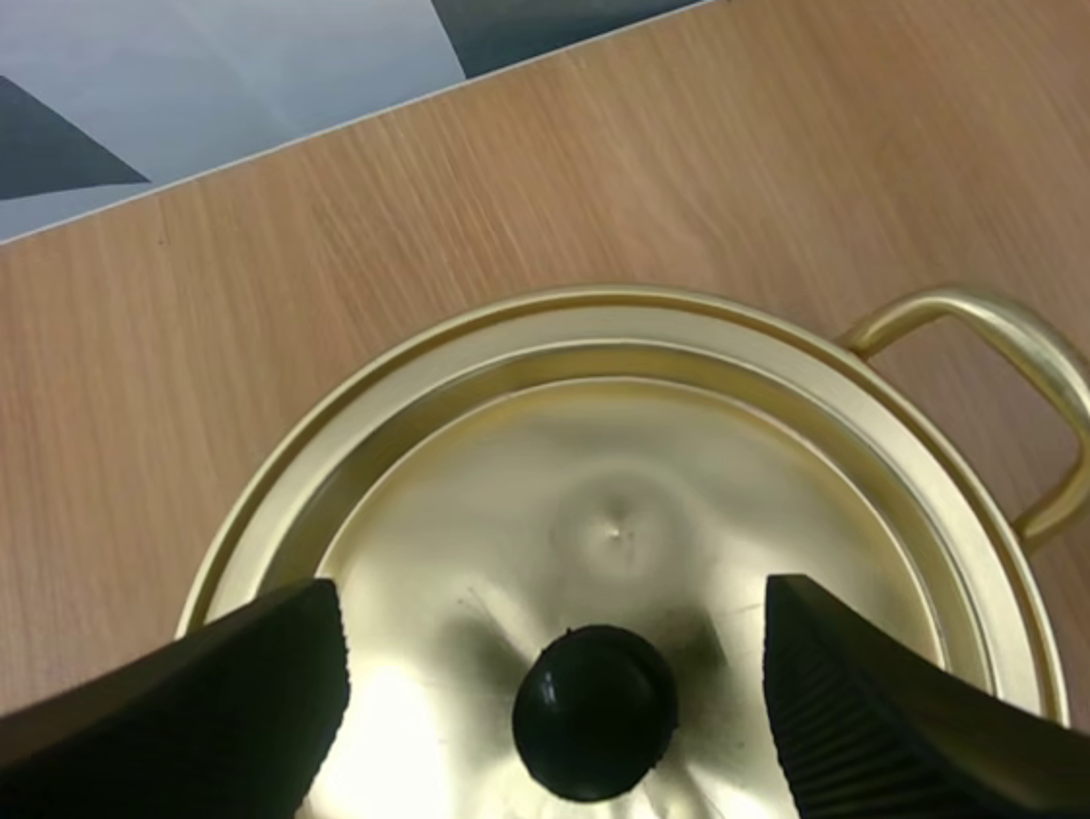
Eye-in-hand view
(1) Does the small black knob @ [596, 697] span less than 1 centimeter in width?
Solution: no
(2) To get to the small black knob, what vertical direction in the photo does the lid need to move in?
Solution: down
